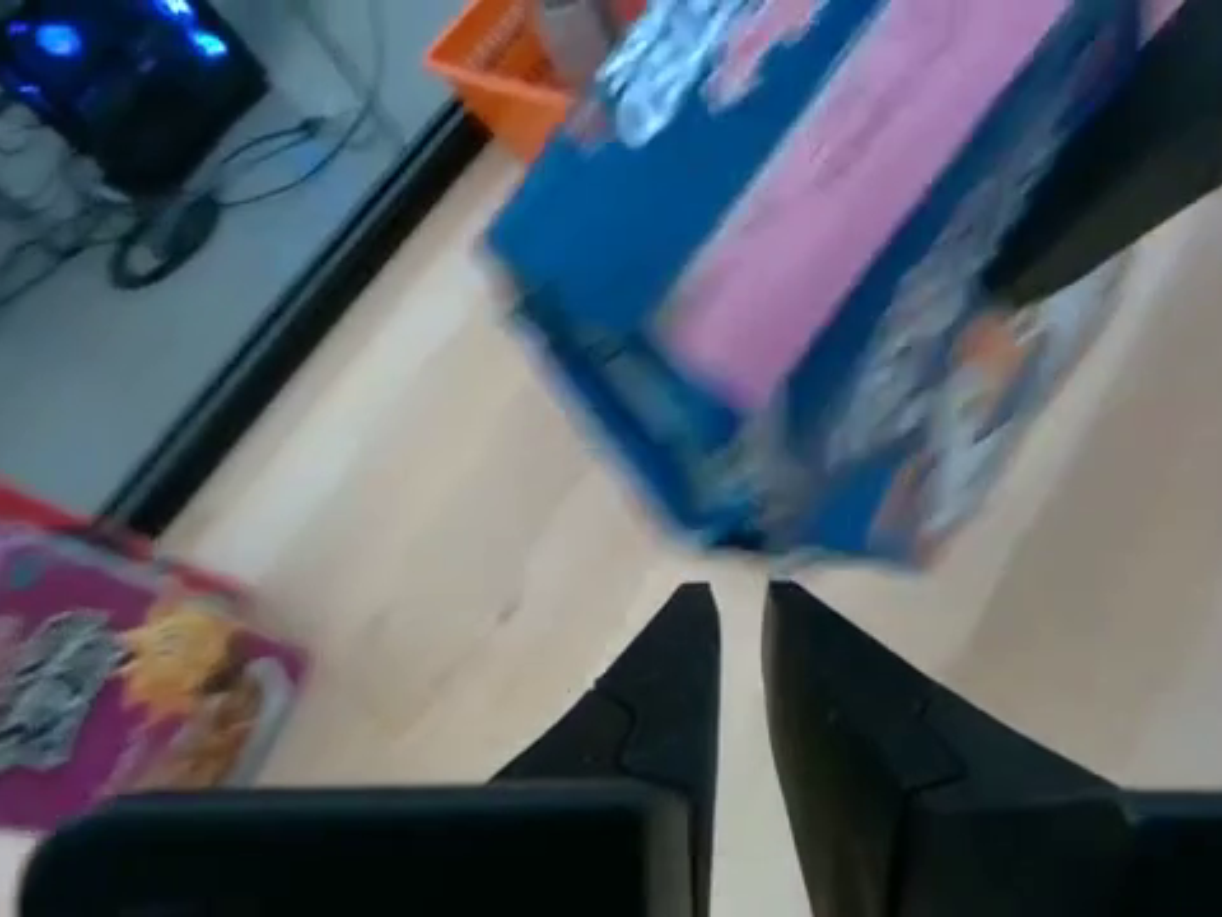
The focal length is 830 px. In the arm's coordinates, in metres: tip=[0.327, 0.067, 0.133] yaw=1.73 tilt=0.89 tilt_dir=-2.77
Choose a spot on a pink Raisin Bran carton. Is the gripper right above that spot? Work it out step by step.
Pink Raisin Bran carton: at (77, 683)
Where the gripper would land: (823, 778)
Gap right in the image ≈ -0.195 m
Gap up in the image ≈ 0.021 m
Image right, in the arm's axes = (cos(yaw), sin(yaw)) = (cos(1.73), sin(1.73)) = (-0.159, 0.987)
Image up, in the arm's axes = (-sin(yaw), cos(yaw)) = (-0.987, -0.159)
Move = gap right × image right + gap up × image up = -0.195 × (-0.159, 0.987) + 0.021 × (-0.987, -0.159) = (0.010, -0.196) m
Target = tip + move = (0.327, 0.067) + (0.010, -0.196) = (0.337, -0.129) m
Distance to move = √(0.010² + (-0.196)²) = 0.196 m
Lined up (within 0.02 m)? 0.196 ≥ 0.02, so no
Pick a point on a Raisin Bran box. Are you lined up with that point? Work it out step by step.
Raisin Bran box: at (757, 217)
Where the gripper would land: (823, 778)
Gap right in the image ≈ 0.012 m (measured in the arm's xy plane; from this camera angle, the point appears left of the landing spot)
Gap up in the image ≈ 0.029 m
Image right, in the arm's axes = (cos(yaw), sin(yaw)) = (cos(1.73), sin(1.73)) = (-0.159, 0.987)
Image up, in the arm's axes = (-sin(yaw), cos(yaw)) = (-0.987, -0.159)
Move = gap right × image right + gap up × image up = 0.012 × (-0.159, 0.987) + 0.029 × (-0.987, -0.159) = (-0.031, 0.007) m
Target = tip + move = (0.327, 0.067) + (-0.031, 0.007) = (0.296, 0.074) m
Distance to move = √((-0.031)² + 0.007²) = 0.032 m
Lined up (within 0.02 m)? 0.032 ≥ 0.02, so no
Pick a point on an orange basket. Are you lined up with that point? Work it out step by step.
Orange basket: at (484, 54)
Where the gripper would land: (823, 778)
Gap right in the image ≈ -0.116 m
Gap up in the image ≈ 0.306 m
Image right, in the arm's axes = (cos(yaw), sin(yaw)) = (cos(1.73), sin(1.73)) = (-0.159, 0.987)
Image up, in the arm's axes = (-sin(yaw), cos(yaw)) = (-0.987, -0.159)
Move = gap right × image right + gap up × image up = -0.116 × (-0.159, 0.987) + 0.306 × (-0.987, -0.159) = (-0.284, -0.163) m
Target = tip + move = (0.327, 0.067) + (-0.284, -0.163) = (0.043, -0.096) m
Distance to move = √((-0.284)² + (-0.163)²) = 0.327 m
Lined up (within 0.02 m)? 0.327 ≥ 0.02, so no
